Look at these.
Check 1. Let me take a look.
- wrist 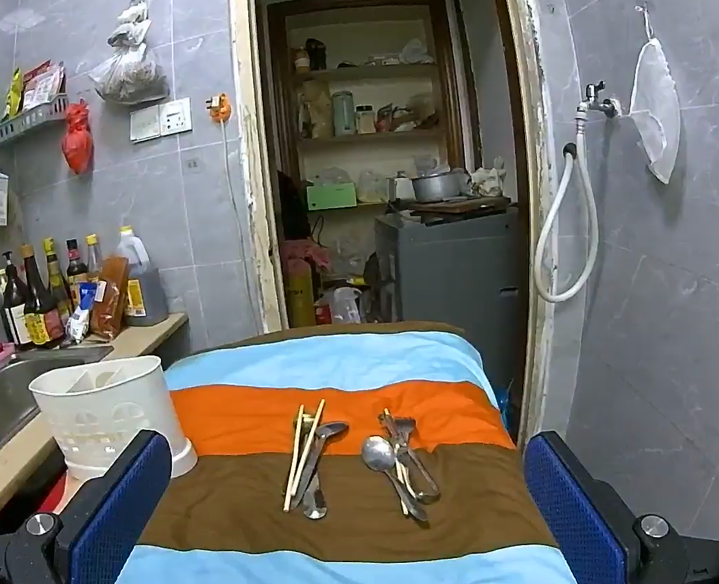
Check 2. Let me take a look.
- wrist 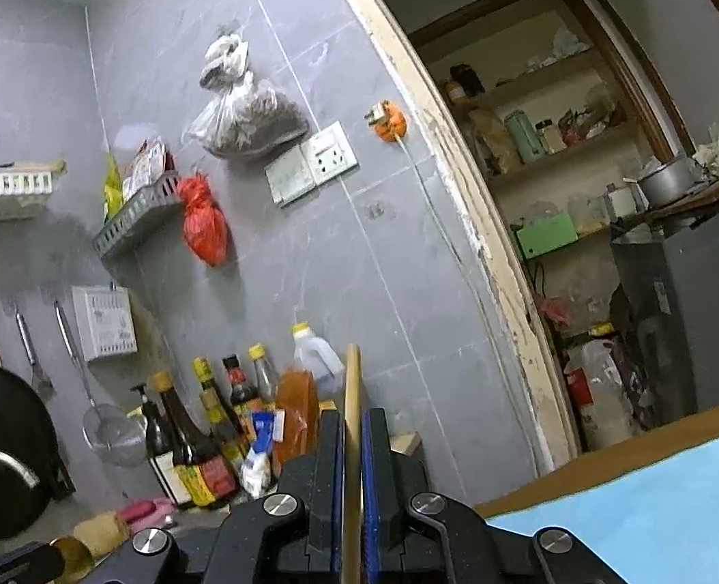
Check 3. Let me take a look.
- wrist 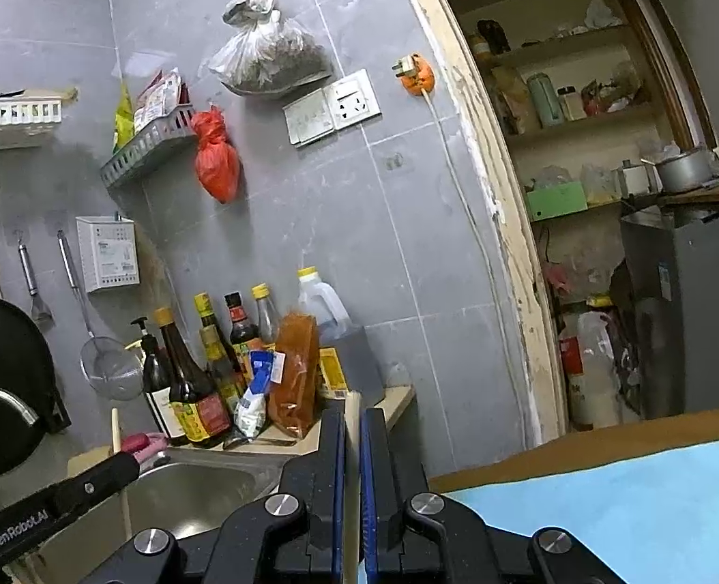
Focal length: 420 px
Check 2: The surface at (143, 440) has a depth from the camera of 0.738 m.
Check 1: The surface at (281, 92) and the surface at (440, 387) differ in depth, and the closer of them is the surface at (440, 387).
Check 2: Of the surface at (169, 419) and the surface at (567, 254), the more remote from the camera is the surface at (567, 254).
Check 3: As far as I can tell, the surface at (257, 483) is 0.535 m from the camera.
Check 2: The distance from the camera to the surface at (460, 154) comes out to 0.636 m.
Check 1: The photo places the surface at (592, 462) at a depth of 0.956 m.
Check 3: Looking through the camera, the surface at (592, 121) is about 1.536 m away.
